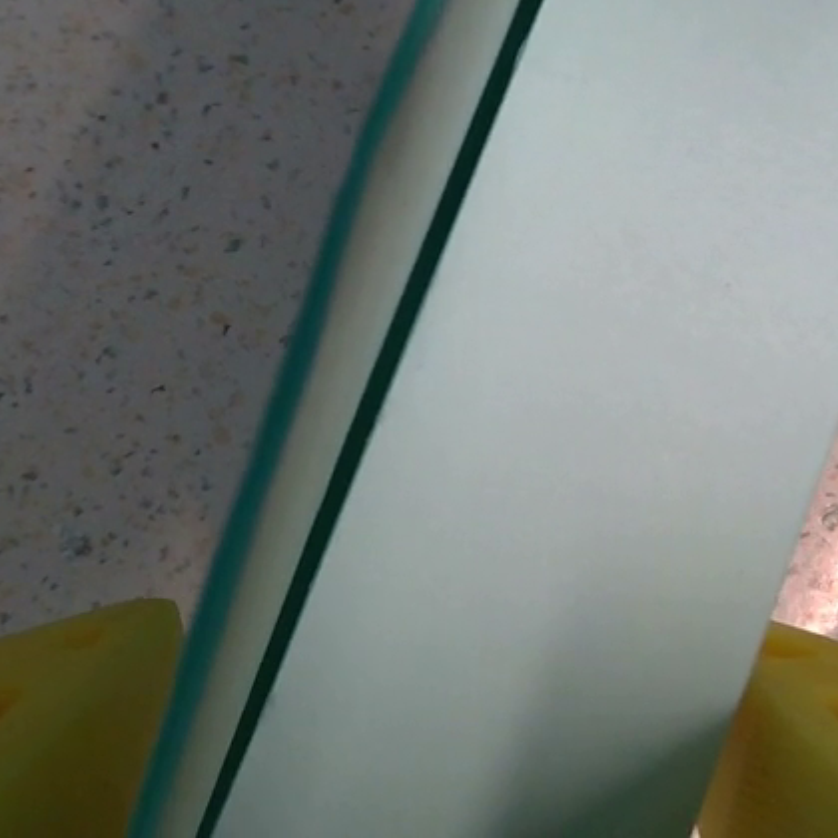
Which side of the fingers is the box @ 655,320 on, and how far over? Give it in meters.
0.020 meters right
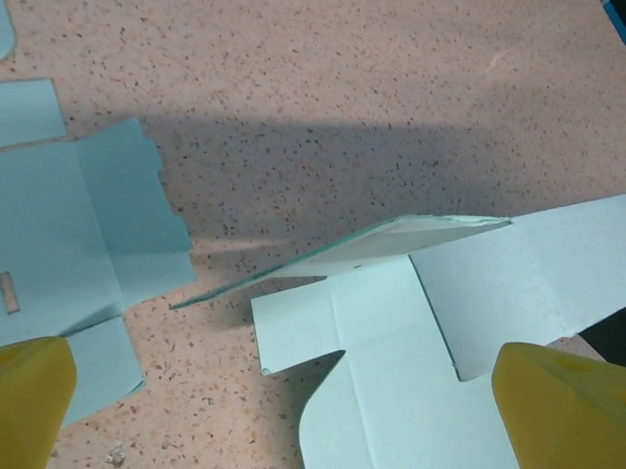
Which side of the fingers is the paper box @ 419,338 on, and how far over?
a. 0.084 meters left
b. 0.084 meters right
b
